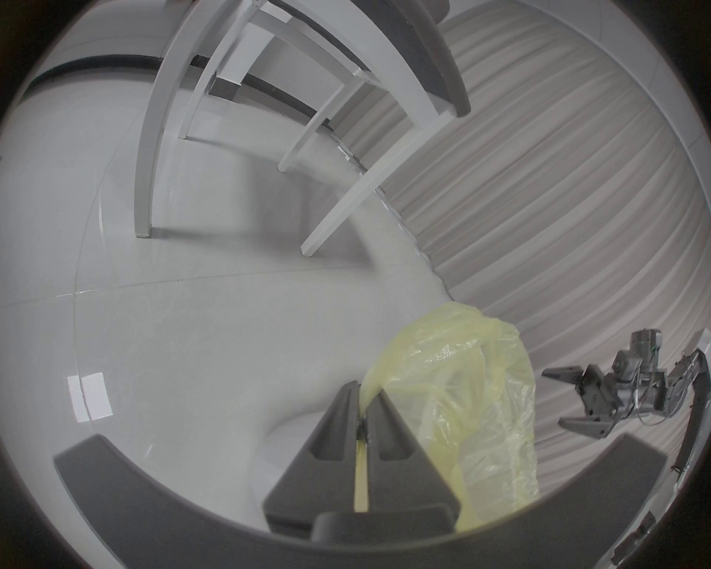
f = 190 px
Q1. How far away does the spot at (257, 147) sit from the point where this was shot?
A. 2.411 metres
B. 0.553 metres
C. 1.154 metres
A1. B.

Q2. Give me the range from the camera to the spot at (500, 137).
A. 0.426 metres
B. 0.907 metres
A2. B.

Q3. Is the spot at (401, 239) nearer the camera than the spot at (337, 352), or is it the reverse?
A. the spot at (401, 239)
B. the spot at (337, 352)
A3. B.

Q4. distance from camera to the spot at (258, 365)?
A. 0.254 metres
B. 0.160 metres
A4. A.

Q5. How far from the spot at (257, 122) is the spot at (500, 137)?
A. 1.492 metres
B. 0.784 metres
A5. A.

